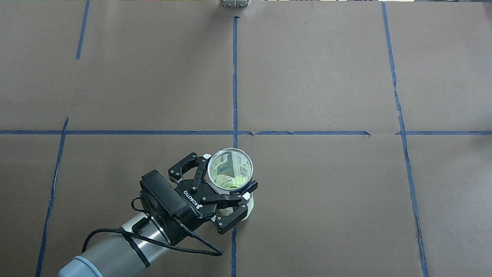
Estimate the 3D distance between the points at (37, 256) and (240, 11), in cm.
77.5
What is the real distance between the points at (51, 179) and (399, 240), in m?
0.78
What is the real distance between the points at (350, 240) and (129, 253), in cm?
47.7
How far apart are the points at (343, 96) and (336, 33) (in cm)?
19.1
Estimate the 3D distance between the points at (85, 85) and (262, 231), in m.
0.56
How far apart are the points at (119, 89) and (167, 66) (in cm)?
13.5
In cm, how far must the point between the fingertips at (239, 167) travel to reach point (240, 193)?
5.8
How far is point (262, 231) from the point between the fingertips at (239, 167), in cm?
20.8
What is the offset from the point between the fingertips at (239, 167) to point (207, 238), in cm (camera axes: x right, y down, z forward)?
-7.0, 14.7, 14.9
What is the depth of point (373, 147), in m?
0.89
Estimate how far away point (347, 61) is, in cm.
97.5
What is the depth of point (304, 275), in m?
0.78
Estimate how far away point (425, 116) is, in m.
0.92
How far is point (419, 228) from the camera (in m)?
0.82
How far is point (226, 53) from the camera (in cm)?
97.8
